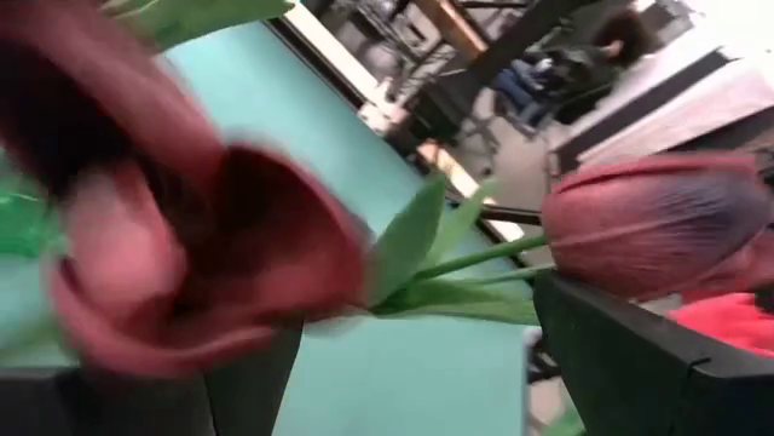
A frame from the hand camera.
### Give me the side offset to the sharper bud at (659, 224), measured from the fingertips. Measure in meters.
Right 0.053 m.

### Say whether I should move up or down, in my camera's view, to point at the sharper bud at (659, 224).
Up.

